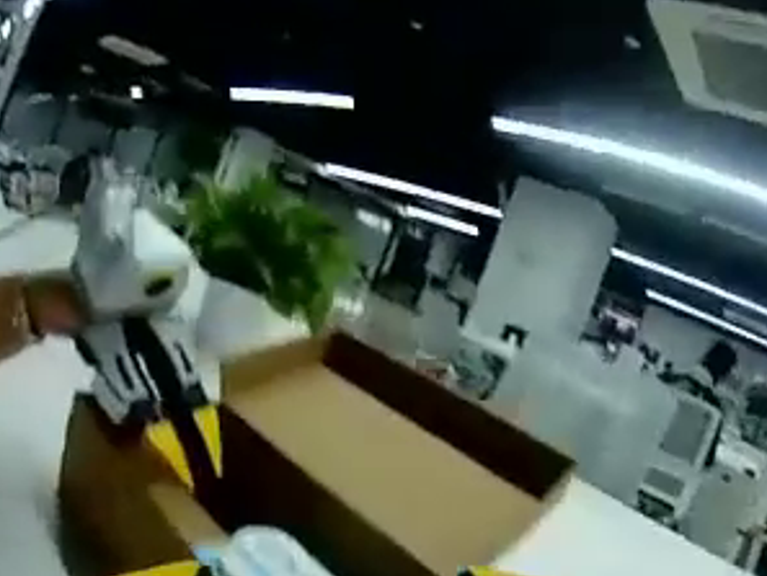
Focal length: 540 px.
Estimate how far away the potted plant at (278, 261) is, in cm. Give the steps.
True size ≈ 26.2 cm
Edges: (209, 271), (349, 252)
Size in the image = √((349 − 209)² + (271 − 252)²) = 141 px
Distance = focal length × true size / size in the image = 540 × 26.2 / 141 = 100.3 cm
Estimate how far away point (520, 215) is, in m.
5.62
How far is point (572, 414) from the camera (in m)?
1.23
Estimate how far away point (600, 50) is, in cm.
249.6
